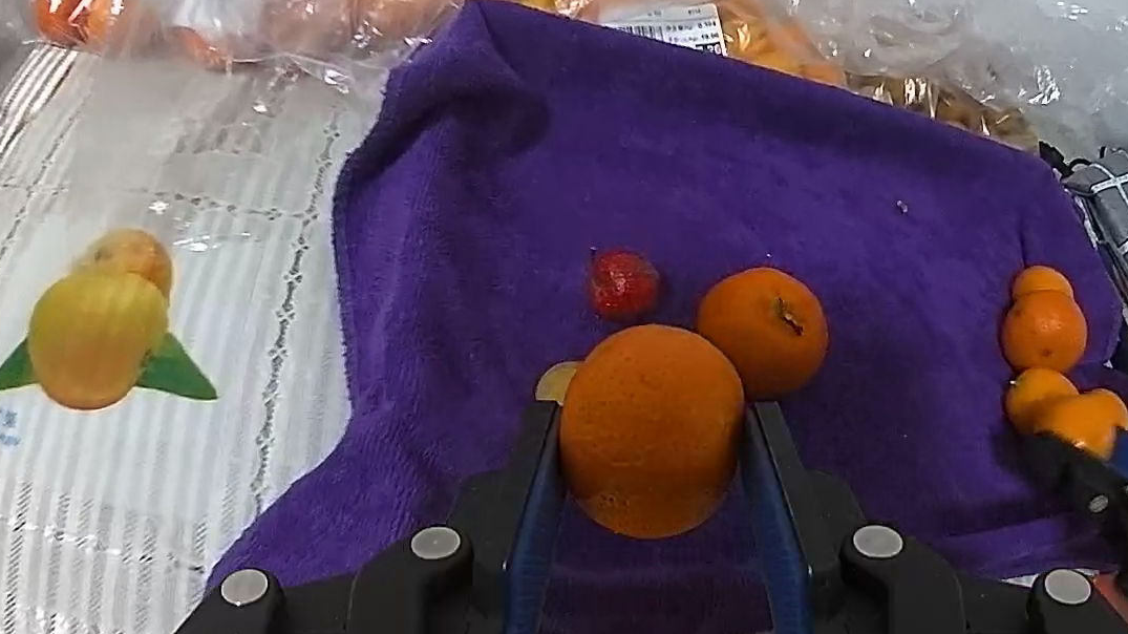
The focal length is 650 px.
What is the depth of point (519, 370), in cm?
18.2
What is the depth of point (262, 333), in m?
0.17
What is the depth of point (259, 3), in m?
0.20
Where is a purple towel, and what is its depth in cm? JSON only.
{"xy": [749, 180], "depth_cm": 27.5}
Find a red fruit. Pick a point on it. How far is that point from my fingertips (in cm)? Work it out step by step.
Where the fingertips would meet: at (653, 423), depth: about 13.1 cm
Red fruit: at (623, 281), depth: about 19.7 cm
Forward = object depth - fingertip depth = 19.7 - 13.1 = 6.6 cm
Right of the fingertips: about -0.9 cm
Down from the fingertips: about -2.7 cm
Straight-line distance = sqrt(forward^2 + right^2 + down^2) = sqrt(6.6^2 + (-0.9)^2 + (-2.7)^2) = 7.2 cm
